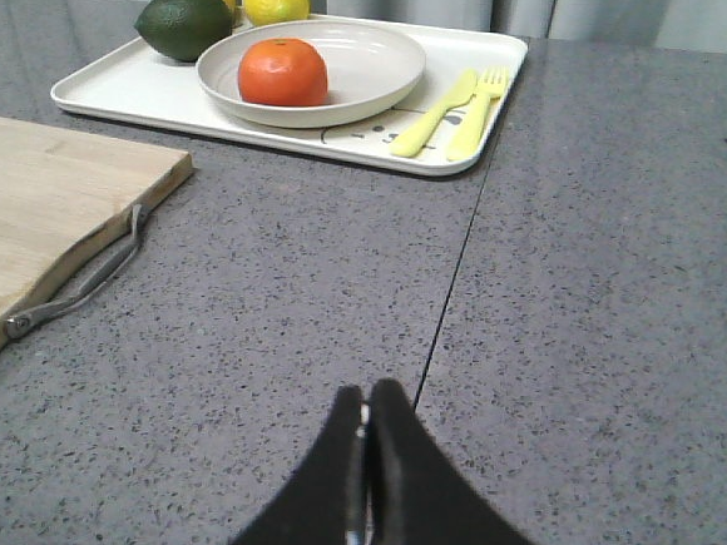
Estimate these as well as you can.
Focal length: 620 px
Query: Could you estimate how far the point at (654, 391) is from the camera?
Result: 29.7 cm
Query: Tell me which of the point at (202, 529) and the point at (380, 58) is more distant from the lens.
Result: The point at (380, 58)
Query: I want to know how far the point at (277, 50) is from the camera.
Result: 47.4 cm
